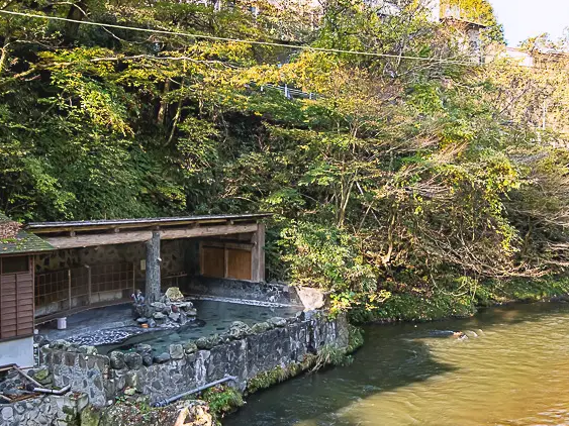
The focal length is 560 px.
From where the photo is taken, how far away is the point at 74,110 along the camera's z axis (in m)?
16.0

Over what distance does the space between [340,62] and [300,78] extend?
2.90 m

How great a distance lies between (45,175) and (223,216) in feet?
16.5

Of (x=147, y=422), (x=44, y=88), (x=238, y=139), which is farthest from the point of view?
(x=238, y=139)

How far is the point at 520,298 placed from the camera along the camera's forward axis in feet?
79.5

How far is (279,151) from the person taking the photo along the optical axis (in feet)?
69.2

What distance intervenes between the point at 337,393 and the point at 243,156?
9501mm

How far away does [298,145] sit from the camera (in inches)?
791

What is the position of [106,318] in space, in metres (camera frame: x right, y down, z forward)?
(-5.15, 3.07, 16.47)

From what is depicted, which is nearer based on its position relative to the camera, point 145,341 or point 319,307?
point 145,341

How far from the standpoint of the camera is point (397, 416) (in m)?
12.4

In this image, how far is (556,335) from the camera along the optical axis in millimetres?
18618

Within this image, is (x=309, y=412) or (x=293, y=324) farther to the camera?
(x=293, y=324)

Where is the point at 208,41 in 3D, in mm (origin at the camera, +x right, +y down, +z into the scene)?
(-2535, -5783, 18972)

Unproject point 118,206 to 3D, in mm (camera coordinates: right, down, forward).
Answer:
(-5263, -211, 18044)

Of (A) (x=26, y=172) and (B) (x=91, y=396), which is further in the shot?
(A) (x=26, y=172)

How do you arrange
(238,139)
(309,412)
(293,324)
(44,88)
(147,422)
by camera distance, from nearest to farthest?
(147,422) → (309,412) → (293,324) → (44,88) → (238,139)

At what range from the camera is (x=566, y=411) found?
12415 millimetres

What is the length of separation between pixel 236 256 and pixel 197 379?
7.39 metres

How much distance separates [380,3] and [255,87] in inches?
311

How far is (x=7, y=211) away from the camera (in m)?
15.6

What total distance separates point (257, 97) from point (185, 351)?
38.0 feet

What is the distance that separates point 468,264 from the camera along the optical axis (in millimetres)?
22053
